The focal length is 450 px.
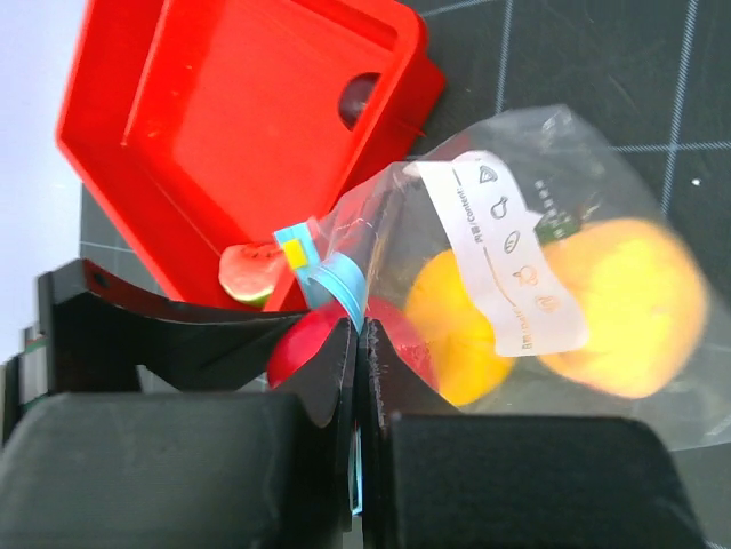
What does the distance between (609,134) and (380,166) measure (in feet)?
0.479

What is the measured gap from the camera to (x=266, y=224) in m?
0.438

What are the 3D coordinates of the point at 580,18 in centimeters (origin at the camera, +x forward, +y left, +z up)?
(27.4, -13.2, 15.8)

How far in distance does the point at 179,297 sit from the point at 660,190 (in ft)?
1.207

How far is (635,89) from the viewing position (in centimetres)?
25.9

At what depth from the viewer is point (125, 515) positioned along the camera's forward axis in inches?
1.14

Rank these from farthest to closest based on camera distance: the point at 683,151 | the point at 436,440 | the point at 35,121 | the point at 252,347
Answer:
1. the point at 35,121
2. the point at 683,151
3. the point at 252,347
4. the point at 436,440

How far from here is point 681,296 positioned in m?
0.237

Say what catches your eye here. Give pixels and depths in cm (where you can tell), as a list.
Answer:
- tiny dark fruit (360, 101)
- orange ball (617, 309)
- watermelon wedge (250, 273): 40.0 cm
- bag (537, 195)

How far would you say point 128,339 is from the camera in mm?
174

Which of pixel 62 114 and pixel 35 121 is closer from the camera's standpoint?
pixel 62 114

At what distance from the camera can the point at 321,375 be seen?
9.3 centimetres

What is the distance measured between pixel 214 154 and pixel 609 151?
385 millimetres

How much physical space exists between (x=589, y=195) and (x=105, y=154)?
54.8 cm

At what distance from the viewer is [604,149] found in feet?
0.878

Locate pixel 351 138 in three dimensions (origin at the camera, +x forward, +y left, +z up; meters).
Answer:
(0.282, 0.010, 0.085)

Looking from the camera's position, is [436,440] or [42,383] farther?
[42,383]

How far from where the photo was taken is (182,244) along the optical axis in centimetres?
46.2
